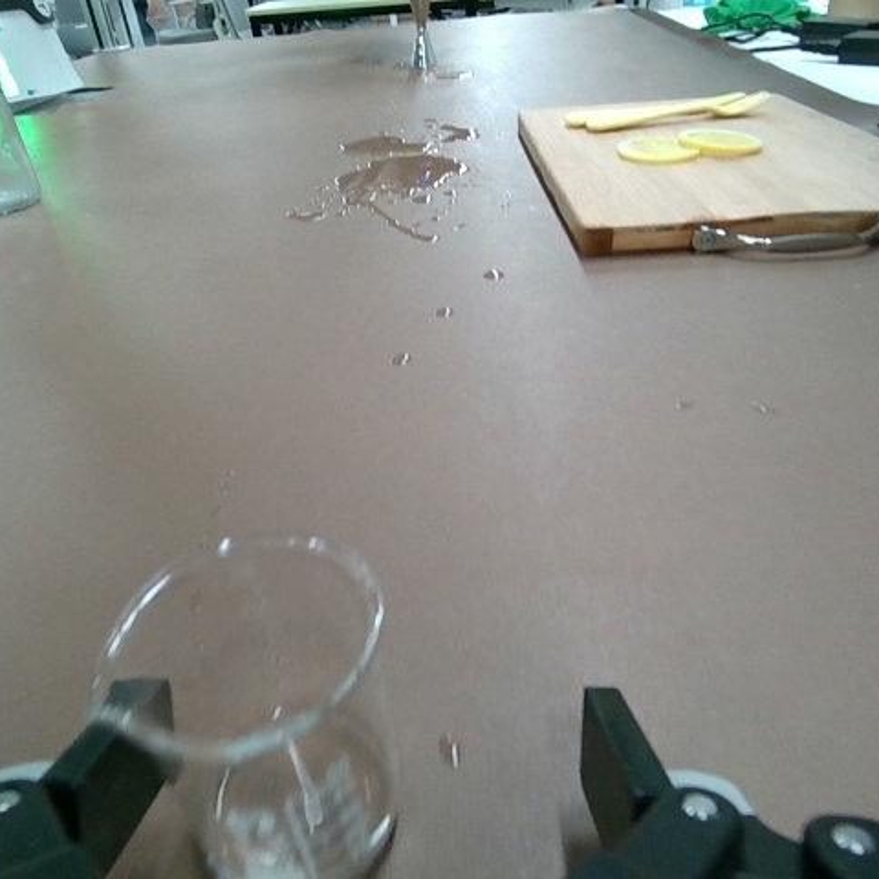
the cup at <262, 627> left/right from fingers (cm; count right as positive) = -3.5
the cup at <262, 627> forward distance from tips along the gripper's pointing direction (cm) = 3.5
